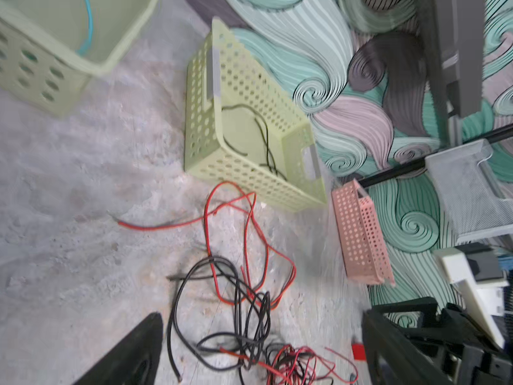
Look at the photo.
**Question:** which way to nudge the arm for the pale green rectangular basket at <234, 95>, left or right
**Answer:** Left.

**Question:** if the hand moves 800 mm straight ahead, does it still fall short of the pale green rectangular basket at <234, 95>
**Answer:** No.

